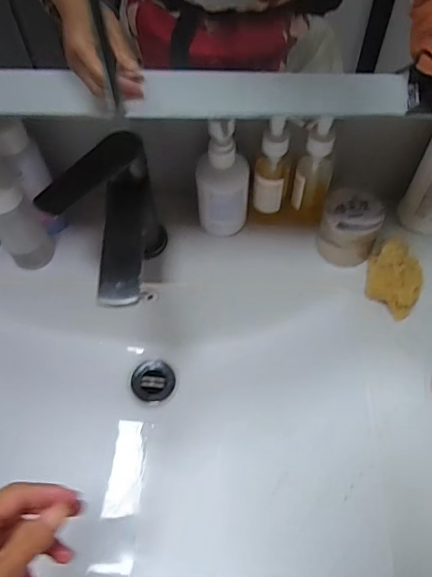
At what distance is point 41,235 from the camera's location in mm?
568

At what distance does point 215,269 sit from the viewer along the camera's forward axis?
0.606m

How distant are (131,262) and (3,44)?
5.059ft

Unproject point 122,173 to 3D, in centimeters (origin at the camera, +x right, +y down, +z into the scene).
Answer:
(-9.1, -11.2, 48.7)

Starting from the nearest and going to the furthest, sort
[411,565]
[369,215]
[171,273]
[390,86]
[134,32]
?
[411,565] < [369,215] < [171,273] < [390,86] < [134,32]

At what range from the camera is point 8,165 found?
501mm

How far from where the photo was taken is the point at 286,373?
58.2 centimetres

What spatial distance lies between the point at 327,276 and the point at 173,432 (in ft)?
0.885

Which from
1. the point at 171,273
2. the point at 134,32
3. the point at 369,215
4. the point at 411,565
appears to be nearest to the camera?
the point at 411,565

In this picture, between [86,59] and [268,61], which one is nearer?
[86,59]

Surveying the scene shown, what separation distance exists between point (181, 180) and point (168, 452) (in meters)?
0.336

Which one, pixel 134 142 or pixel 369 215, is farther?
pixel 369 215

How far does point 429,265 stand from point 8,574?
496 mm

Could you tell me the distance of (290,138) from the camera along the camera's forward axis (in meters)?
0.508

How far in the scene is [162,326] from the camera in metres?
0.653

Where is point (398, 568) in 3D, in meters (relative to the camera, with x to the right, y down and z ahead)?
(0.159, 0.244, 0.437)

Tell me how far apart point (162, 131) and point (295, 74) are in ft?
1.003

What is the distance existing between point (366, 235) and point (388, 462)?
23.0 centimetres

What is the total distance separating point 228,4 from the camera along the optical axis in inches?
26.61

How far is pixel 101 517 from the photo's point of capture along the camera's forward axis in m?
0.573

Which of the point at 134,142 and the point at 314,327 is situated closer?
the point at 134,142

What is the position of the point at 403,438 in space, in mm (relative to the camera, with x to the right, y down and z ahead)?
(181, 144, 481)

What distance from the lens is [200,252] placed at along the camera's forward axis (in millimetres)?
597
